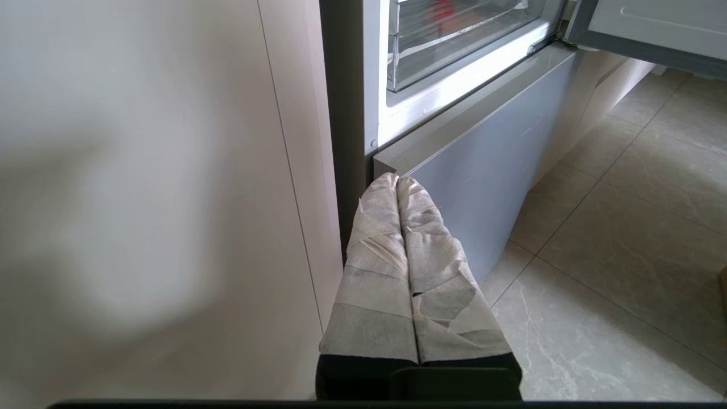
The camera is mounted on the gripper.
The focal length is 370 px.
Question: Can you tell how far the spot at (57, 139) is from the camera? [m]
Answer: 0.241 m

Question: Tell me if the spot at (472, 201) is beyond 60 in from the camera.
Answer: no

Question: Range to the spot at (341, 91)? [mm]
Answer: 432 mm

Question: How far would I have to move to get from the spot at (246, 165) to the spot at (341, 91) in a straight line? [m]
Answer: 0.144 m

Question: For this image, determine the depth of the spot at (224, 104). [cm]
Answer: 31.8 cm

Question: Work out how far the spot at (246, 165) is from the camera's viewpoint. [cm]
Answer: 37.1 cm

